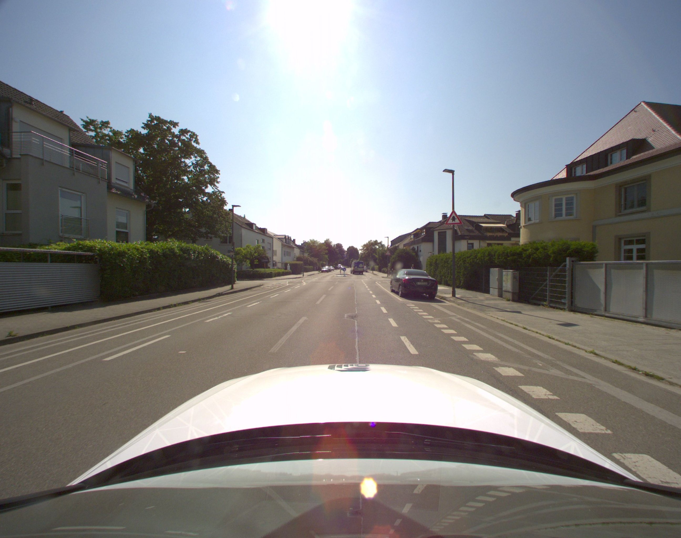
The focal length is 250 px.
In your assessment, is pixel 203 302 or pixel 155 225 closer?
pixel 203 302

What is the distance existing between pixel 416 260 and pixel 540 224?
25980mm

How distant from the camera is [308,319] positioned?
709 cm

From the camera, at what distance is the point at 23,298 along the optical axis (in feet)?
27.0

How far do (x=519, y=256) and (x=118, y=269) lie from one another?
57.8ft

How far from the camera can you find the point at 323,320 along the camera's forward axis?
7124 mm

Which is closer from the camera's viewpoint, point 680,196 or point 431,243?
point 680,196

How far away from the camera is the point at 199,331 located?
6052 mm

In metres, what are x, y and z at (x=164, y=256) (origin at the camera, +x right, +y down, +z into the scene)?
(-9.77, -0.58, 13.75)

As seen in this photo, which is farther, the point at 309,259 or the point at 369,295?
the point at 309,259

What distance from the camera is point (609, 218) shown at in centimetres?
1573

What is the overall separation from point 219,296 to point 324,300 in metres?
6.55

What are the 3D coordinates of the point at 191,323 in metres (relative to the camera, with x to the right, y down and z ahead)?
(-4.16, 1.49, 6.89)

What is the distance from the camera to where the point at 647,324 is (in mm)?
6693

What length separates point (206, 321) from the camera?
7.15 metres

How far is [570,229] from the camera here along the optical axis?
667 inches

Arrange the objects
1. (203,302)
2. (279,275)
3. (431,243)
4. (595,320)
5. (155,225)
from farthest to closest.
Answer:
(431,243)
(279,275)
(155,225)
(203,302)
(595,320)

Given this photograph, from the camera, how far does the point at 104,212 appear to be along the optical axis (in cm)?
1427

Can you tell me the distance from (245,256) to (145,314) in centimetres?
2695

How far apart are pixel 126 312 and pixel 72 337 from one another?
345 centimetres

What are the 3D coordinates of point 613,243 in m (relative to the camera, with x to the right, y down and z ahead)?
(16.43, -1.46, 15.58)

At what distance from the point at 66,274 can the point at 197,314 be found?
584cm

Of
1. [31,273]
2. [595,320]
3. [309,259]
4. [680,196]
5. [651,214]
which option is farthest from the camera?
[309,259]
